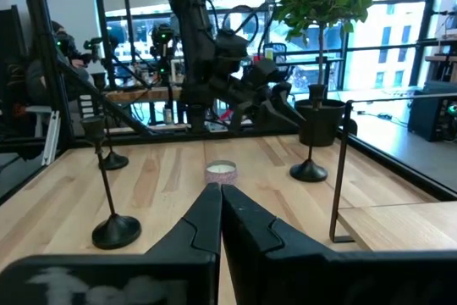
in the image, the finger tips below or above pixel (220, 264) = above
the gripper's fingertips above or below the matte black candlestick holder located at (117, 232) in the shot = above
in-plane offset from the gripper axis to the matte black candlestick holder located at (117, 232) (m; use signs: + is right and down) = -0.122, 0.179
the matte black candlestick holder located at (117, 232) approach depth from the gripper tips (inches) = 8.4
